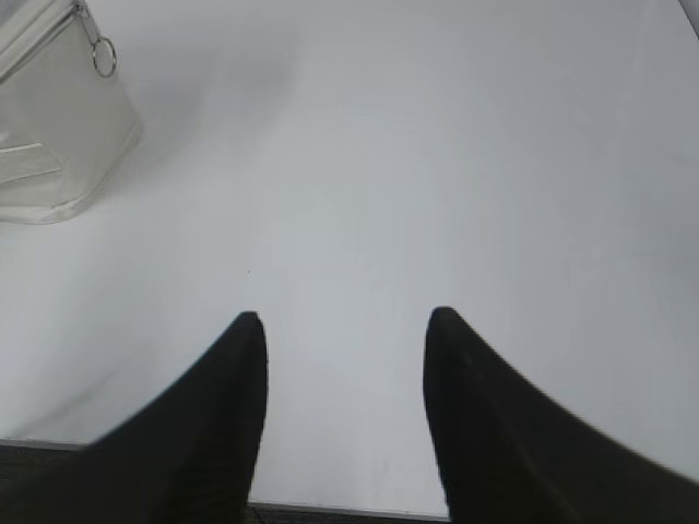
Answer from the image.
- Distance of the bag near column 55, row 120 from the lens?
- ~39.5 cm.
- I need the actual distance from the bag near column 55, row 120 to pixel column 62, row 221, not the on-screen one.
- ~9.8 cm.
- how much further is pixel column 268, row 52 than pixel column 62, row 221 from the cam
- ~14.4 cm.
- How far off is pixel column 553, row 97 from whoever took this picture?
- ~52.0 cm.
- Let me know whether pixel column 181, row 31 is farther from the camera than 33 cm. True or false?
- True.
